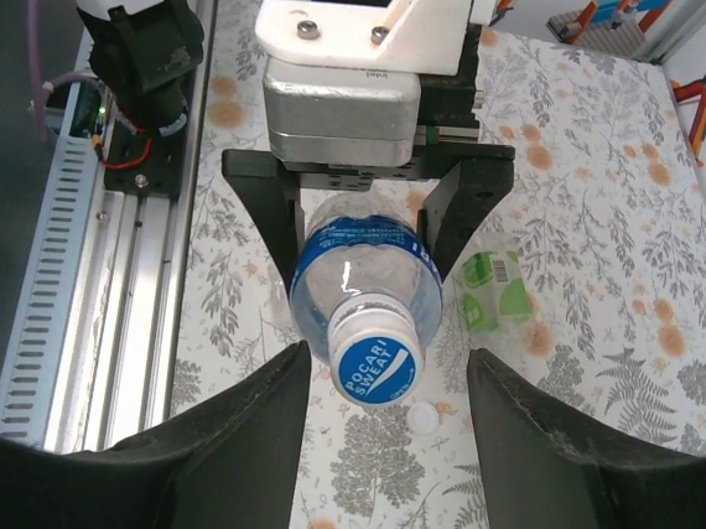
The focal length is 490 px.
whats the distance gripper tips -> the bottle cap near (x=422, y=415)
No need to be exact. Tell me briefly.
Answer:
The gap is 35 cm.
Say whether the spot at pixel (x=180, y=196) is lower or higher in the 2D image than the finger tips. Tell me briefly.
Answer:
In the 2D image, the spot at pixel (x=180, y=196) appears higher than the finger tips.
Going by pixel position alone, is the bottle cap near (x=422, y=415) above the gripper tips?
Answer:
No.
